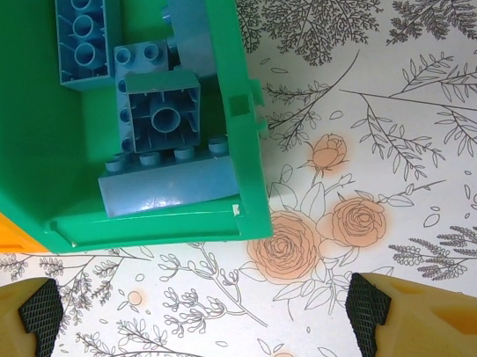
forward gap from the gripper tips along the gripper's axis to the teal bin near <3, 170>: 63 mm
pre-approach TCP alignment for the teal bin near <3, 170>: 86 mm to the left, 5 mm up
